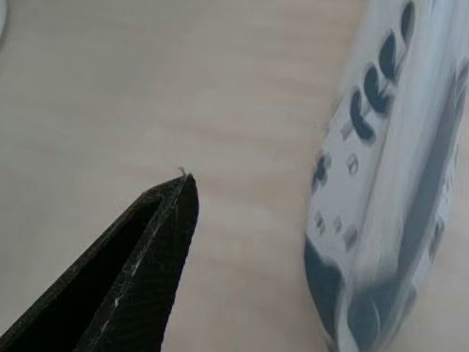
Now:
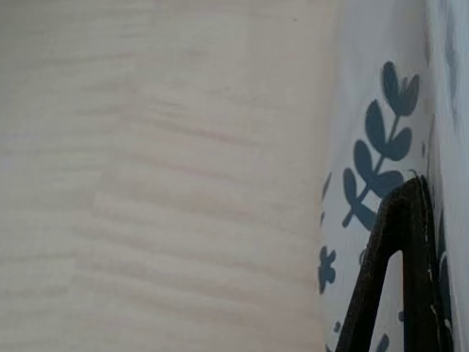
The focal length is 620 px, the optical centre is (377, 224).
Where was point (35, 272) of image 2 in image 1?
[344, 12]
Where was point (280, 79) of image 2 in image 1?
out of view
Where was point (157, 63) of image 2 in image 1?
out of view
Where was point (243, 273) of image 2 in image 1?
out of view
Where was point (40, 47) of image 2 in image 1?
out of view
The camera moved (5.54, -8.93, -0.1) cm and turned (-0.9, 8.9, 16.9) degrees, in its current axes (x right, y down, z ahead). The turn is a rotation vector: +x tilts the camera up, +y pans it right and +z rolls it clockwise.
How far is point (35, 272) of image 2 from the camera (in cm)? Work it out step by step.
In image 1: (344, 12)
Lens distortion: small
Without the rotation = (344, 12) rotated by (0.9, -8.9, -16.9) degrees = (182, 29)
Disparity in y = 29 - 272 = -243 px
Pixels from centre = 29 - 224 = -195 px
Depth = (focal length * move down - pixels from centre * move ahead) / disparity = (620 * (-8.93) - (-195) * (-0.1)) / (-243) = (-5536.6 - 19.5) / (-243) = -5556.1 / (-243) = 22.9 cm
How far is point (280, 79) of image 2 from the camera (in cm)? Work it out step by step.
In image 1: out of view, so can't triangulate
Depth ≈ 26.1 cm
